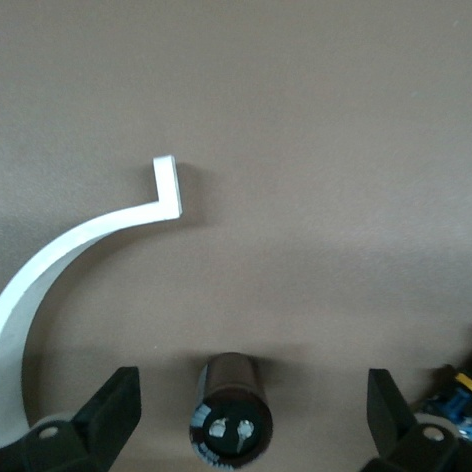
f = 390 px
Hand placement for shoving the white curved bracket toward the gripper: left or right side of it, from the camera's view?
Left
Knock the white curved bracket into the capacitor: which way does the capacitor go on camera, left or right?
Right
